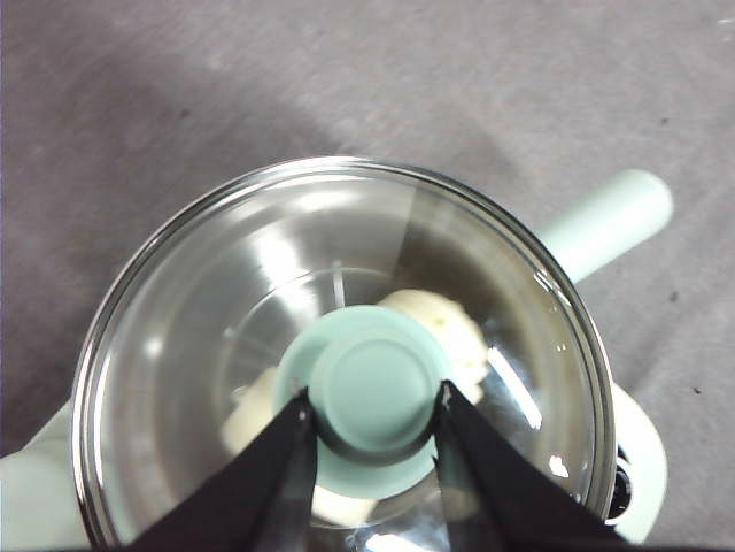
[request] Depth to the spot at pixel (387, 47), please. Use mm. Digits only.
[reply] 354
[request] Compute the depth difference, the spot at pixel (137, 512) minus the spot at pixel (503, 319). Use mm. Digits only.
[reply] -29
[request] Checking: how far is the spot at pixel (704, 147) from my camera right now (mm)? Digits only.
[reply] 375
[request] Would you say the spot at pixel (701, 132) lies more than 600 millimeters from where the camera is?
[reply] No.
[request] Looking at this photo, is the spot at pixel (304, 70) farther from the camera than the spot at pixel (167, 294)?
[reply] Yes.
